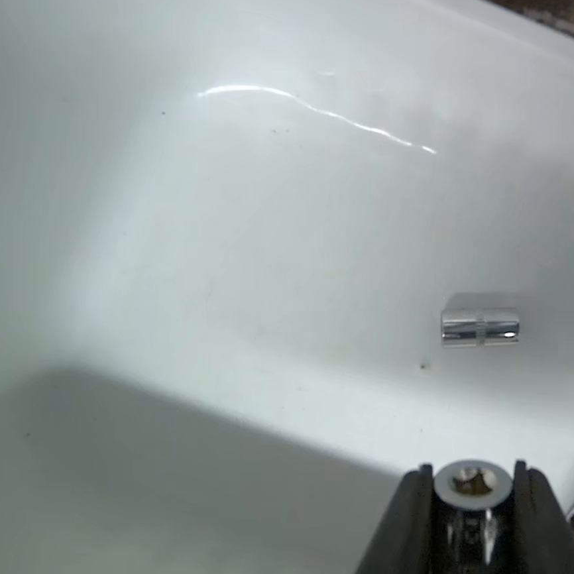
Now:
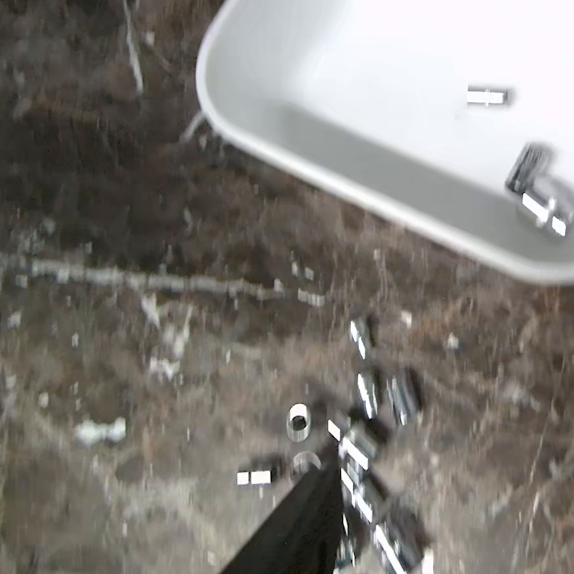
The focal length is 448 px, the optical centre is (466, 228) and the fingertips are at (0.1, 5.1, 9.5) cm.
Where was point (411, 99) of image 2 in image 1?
[329, 333]
